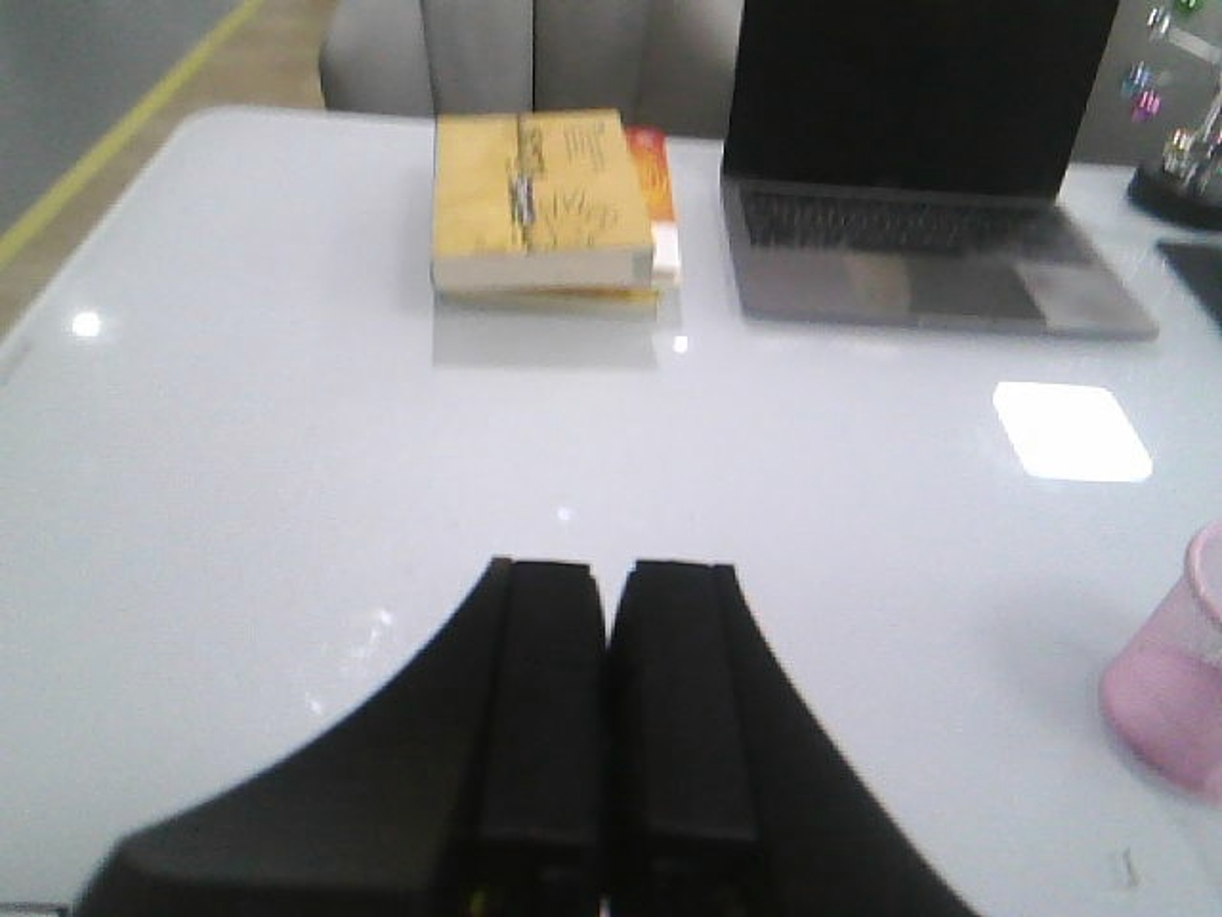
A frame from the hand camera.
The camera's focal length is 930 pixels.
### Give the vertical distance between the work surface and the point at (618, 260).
5.7 cm

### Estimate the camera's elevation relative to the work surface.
37.8 cm

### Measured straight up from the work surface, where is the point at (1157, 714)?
3.1 cm

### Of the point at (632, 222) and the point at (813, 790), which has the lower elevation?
the point at (632, 222)

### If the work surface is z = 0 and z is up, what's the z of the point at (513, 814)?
30.5 cm

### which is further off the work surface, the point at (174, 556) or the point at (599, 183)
the point at (599, 183)

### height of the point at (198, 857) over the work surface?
31.3 cm

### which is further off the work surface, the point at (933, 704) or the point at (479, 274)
the point at (479, 274)

